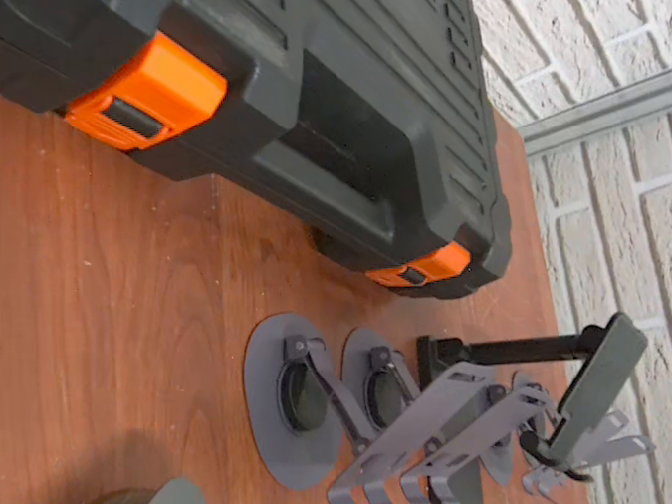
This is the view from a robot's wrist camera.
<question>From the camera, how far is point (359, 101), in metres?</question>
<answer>0.336m</answer>
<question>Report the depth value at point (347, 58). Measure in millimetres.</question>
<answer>320mm</answer>
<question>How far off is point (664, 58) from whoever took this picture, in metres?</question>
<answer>0.840m</answer>
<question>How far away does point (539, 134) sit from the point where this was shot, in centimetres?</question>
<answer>91.8cm</answer>
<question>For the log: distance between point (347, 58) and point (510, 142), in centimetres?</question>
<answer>55.5cm</answer>
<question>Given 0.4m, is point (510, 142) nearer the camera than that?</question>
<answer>No</answer>
